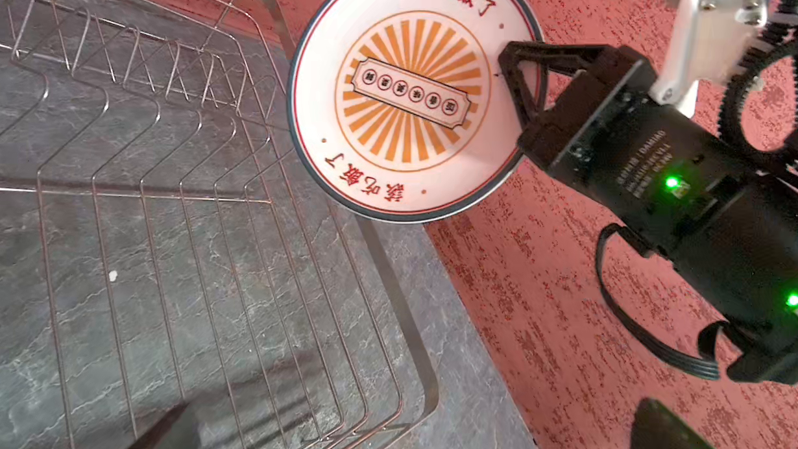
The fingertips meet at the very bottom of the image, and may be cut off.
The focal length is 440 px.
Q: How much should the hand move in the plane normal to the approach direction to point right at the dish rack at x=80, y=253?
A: 22.0 centimeters to the left and 8.6 centimeters down.
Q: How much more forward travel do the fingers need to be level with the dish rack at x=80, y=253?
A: 18.0 centimeters.
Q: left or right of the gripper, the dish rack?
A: Left.
